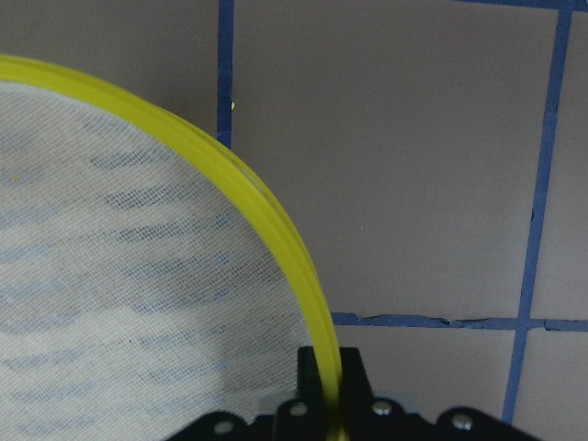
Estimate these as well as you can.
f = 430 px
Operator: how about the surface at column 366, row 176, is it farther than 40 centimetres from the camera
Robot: no
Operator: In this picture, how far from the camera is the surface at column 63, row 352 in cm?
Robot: around 15.9 centimetres
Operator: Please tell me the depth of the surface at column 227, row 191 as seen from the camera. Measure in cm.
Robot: around 12.1 centimetres
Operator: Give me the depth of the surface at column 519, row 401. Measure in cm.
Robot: around 35.1 centimetres
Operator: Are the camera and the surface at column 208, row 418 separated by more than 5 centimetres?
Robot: yes
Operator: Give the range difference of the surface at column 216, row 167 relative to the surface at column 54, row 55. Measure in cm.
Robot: around -16.6 centimetres
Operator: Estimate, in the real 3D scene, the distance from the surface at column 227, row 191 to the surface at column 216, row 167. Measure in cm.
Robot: around 0.7 centimetres
